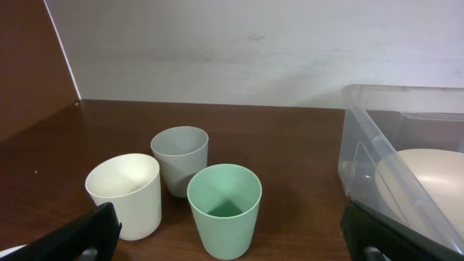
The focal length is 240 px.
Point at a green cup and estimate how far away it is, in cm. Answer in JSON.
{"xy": [225, 191], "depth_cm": 28.7}
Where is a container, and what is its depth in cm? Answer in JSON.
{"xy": [402, 118], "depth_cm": 34.5}
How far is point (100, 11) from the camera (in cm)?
58.0
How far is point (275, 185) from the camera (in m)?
0.36
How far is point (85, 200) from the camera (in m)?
0.34
